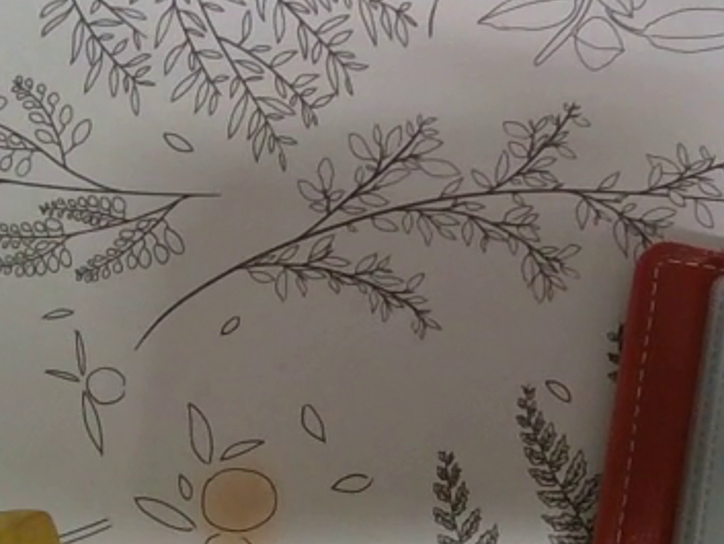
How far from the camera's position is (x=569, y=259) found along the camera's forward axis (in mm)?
139

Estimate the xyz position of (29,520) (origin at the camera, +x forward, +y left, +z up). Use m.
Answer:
(0.088, 0.035, -0.026)

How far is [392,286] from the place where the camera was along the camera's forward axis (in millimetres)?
141

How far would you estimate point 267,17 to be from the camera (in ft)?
0.478

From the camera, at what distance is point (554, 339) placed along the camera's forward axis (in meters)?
0.138

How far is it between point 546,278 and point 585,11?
4.9 cm

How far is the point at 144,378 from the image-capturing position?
14.4 centimetres

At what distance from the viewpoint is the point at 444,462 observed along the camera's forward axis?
0.138 m

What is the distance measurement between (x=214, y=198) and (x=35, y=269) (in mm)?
34

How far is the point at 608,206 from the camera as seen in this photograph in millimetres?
139

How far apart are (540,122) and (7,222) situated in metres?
0.096

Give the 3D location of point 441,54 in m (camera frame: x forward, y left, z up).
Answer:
(0.143, -0.015, 0.039)

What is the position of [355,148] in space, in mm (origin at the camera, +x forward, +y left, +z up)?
(143, 1, 22)

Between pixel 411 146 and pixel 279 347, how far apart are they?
0.042 meters

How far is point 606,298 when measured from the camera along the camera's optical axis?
0.451 ft

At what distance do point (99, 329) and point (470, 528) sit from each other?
0.240ft

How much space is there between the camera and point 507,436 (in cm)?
13.8

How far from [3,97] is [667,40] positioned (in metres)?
0.120
